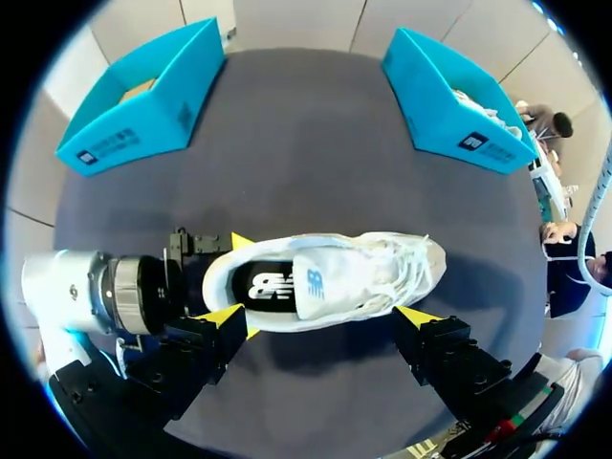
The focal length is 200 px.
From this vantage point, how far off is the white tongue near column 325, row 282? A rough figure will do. 7 in.
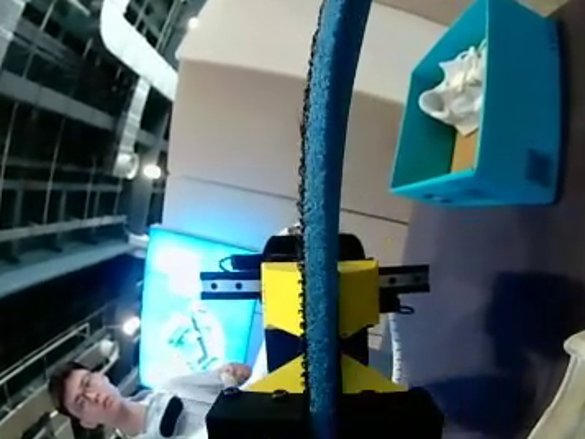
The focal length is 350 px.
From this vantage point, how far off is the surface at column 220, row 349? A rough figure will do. 72 in.
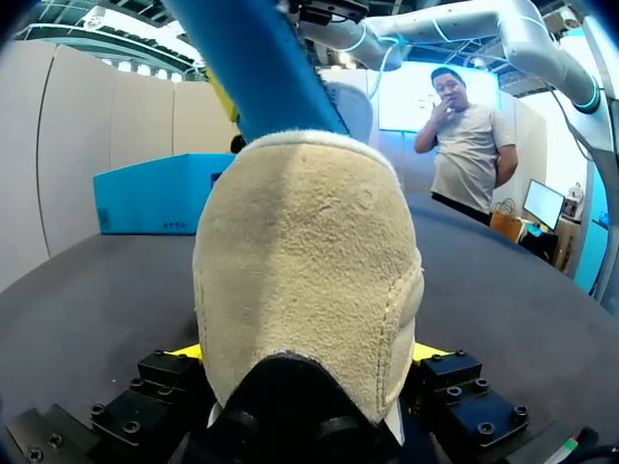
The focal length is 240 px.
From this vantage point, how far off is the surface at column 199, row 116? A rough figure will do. 85 in.
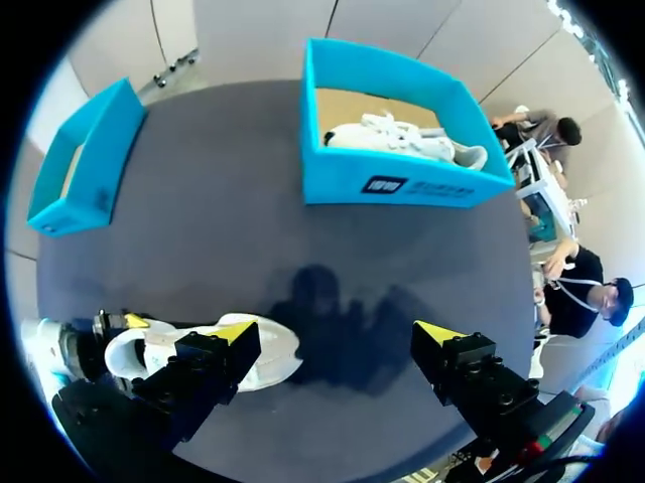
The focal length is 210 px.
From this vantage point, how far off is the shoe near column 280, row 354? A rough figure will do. 9 in.
